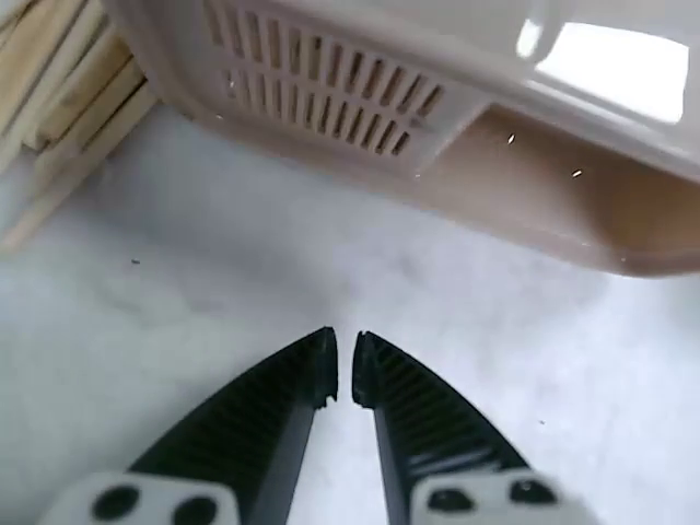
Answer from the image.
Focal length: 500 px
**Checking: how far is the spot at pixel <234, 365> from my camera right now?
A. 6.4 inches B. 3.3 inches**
A

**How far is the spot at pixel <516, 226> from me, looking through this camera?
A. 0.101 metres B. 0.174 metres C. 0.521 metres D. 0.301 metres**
B

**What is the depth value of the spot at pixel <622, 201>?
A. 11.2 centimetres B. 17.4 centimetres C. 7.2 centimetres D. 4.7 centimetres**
B

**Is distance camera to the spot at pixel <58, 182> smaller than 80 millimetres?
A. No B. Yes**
A

